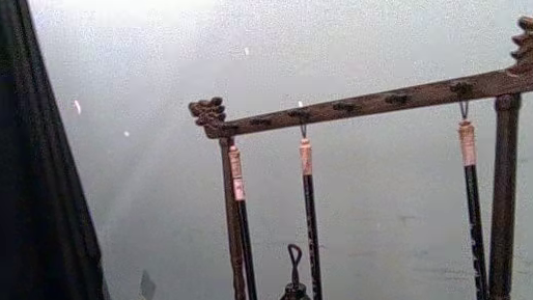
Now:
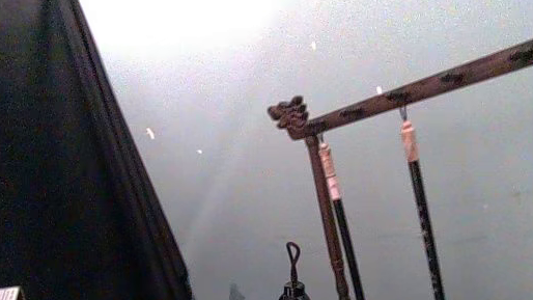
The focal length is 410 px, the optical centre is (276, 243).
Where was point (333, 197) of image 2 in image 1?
[237, 198]
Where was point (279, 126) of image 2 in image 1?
[197, 122]
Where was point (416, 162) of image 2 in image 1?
[309, 176]
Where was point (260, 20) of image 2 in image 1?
[200, 16]
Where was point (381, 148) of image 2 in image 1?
[296, 159]
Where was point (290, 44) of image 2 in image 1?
[226, 45]
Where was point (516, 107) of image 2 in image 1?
[410, 141]
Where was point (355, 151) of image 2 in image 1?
[273, 157]
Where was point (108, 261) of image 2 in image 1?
[14, 233]
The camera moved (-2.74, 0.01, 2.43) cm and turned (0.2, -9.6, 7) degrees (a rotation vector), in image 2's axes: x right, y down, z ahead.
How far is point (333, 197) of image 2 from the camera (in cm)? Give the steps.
Match in image 1: (237, 198)
Lens distortion: small
Corrected for the turn = (237, 198) rotated by (-0.2, 9.6, -7) degrees = (301, 200)
Shift in x = 301 - 333 = -32 px
Pixels from centre = 301 - 276 = 25 px
Depth = (focal length * move right - pixels from centre * move ahead) / shift = (410 * (-2.74) - 25 * 2.43) / (-32) = (-1123.4 - 60.75) / (-32) = -1184.15 / (-32) = 37.0 cm
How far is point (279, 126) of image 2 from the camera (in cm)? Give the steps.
Match in image 1: (197, 122)
Lens distortion: small
Corrected for the turn = (197, 122) rotated by (-0.2, 9.6, -7) degrees = (253, 132)
Shift in x = 253 - 279 = -26 px
Pixels from centre = 253 - 276 = -23 px
Depth = (focal length * move right - pixels from centre * move ahead) / shift = (410 * (-2.74) - (-23) * 2.43) / (-26) = (-1123.4 - (-55.89)) / (-26) = -1067.51 / (-26) = 41.1 cm
